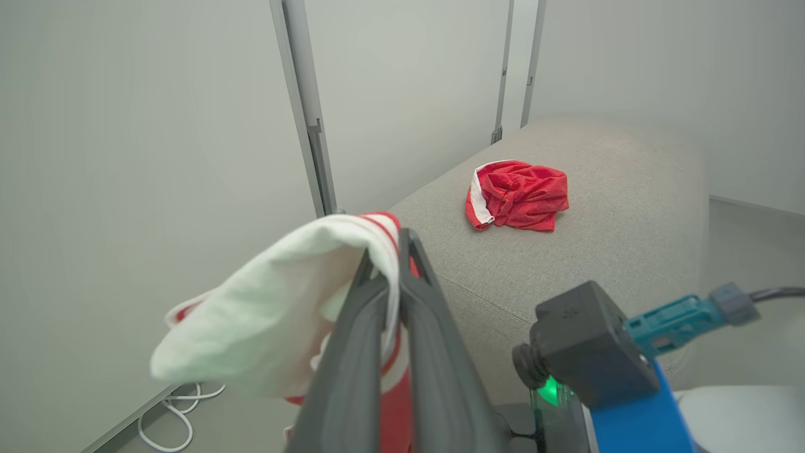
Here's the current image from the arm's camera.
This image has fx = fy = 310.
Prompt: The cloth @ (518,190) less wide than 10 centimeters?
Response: nope

